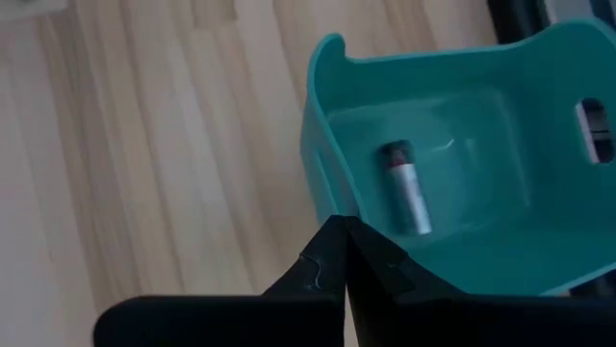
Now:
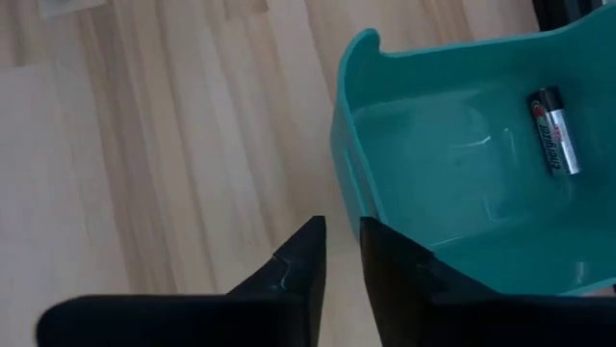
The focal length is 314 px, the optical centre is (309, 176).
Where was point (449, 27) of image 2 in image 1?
[414, 38]
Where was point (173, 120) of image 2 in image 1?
[141, 130]
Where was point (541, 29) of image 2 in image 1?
[499, 42]
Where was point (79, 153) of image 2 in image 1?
[40, 165]
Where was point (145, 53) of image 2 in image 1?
[111, 61]
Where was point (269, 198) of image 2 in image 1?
[240, 207]
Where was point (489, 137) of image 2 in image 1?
[452, 141]
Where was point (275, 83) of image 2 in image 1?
[245, 92]
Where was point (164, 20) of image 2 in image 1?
[129, 28]
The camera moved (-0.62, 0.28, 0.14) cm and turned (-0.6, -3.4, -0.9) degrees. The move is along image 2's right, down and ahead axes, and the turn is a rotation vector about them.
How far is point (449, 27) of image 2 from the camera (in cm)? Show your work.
In image 1: (414, 38)
Lens distortion: small
Without the rotation = (414, 38) rotated by (0.6, 3.4, 0.9) degrees = (438, 33)
Parallax in x = 438 - 449 = -11 px
Pixels from centre = 438 - 309 = 129 px
Depth = (focal length · move right - pixels from centre · move ahead) / parallax = (314 · (-0.62) - 129 · 0.14) / (-11) = (-194.68 - 18.06) / (-11) = -212.74 / (-11) = 19.3 cm
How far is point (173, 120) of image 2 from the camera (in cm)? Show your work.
In image 1: (141, 130)
Lens distortion: small
Without the rotation = (141, 130) rotated by (0.6, 3.4, 0.9) degrees = (165, 126)
Parallax in x = 165 - 173 = -8 px, too small to triangulate
Depth ≈ 18.6 cm
